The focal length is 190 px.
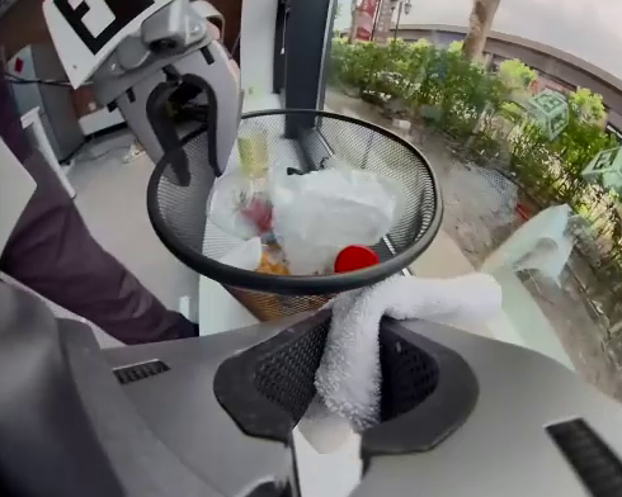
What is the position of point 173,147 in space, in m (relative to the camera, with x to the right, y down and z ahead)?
(-0.128, -0.084, 0.144)

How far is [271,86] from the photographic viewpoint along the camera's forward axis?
3.506 feet

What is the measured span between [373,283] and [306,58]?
0.680 m

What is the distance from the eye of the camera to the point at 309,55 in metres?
0.413

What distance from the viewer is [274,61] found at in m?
0.929

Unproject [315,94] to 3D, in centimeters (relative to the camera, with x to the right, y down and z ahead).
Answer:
(-0.3, -51.2, 52.0)

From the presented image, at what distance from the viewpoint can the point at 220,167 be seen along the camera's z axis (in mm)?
165

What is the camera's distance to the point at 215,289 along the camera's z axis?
35.6cm

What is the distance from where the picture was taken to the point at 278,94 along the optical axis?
1.074 meters

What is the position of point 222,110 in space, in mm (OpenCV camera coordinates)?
(-77, -109, 130)

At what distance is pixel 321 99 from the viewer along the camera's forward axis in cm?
53.6

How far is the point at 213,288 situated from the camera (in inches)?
14.08

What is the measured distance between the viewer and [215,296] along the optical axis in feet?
1.144
